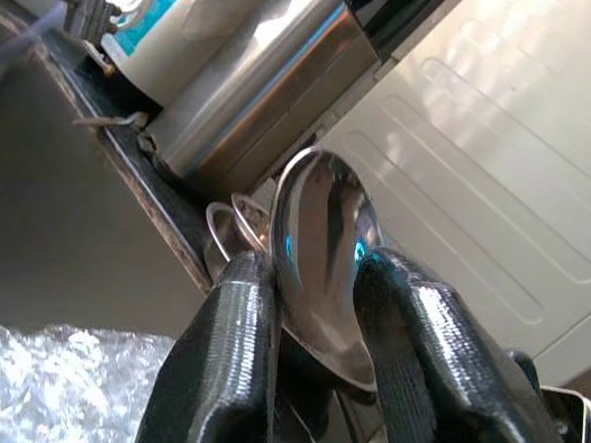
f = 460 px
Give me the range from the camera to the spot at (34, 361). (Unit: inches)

4.6 inches

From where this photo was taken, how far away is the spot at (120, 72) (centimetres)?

51.2 centimetres

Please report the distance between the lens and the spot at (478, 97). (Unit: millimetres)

744 millimetres

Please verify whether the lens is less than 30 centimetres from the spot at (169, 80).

Nope

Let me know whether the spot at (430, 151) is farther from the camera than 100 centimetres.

Nope

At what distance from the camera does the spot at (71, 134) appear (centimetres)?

40.9 centimetres

